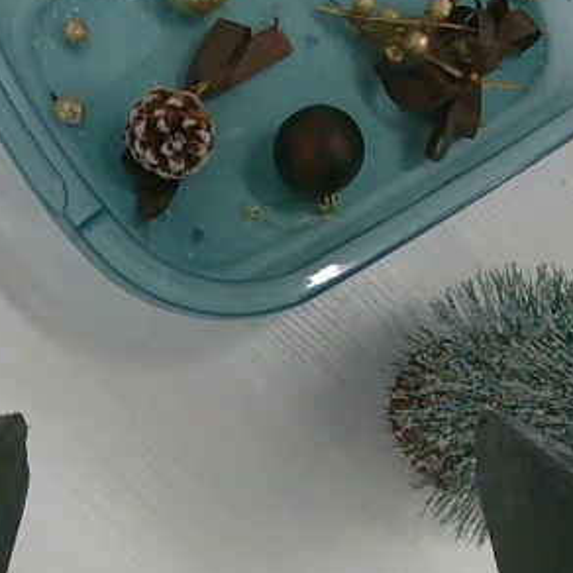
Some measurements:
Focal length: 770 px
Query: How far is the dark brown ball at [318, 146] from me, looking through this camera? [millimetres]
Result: Somewhere near 385 millimetres.
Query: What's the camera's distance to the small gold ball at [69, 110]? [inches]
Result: About 15.5 inches from the camera.
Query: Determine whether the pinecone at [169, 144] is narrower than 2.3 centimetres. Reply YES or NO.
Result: NO
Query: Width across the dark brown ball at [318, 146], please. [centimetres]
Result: My estimate is 4.6 centimetres.
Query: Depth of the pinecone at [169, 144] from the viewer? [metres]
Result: 0.372 metres from the camera.
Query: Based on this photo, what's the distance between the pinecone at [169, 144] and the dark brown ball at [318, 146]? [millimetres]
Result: About 75 millimetres, straight-line.
